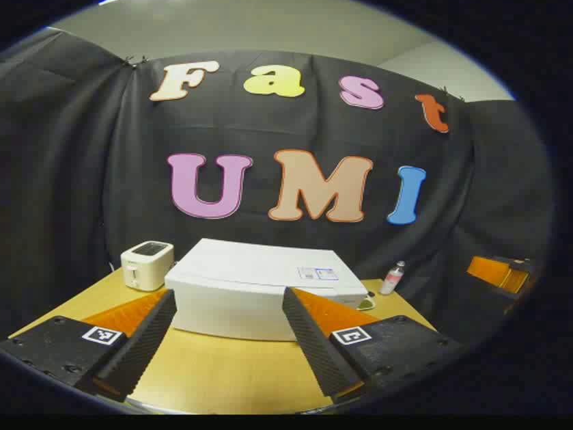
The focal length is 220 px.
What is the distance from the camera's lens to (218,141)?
2.245 ft

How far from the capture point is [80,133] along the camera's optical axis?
45.9cm

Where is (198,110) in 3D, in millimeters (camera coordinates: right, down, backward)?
(-299, -438, -664)

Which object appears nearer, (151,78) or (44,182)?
(44,182)

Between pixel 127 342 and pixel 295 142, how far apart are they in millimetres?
743

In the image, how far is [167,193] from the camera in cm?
70.7

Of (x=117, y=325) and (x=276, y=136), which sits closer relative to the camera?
(x=117, y=325)

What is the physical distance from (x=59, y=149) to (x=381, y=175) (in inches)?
44.24

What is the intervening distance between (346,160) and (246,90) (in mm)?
457

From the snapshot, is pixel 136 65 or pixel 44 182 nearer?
pixel 44 182

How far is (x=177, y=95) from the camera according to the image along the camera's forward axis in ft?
2.11

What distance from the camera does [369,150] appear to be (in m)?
0.73

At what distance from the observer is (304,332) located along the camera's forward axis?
0.343 ft

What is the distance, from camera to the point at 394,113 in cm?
69.4

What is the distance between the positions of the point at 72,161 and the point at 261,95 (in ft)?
2.41

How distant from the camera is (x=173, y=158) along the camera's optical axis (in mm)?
685

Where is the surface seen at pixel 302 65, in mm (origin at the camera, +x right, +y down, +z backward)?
(114, -658, -676)

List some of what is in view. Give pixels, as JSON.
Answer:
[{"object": "white microwave oven", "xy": [257, 288]}, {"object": "white toaster", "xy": [146, 265]}, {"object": "wooden table", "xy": [229, 377]}]
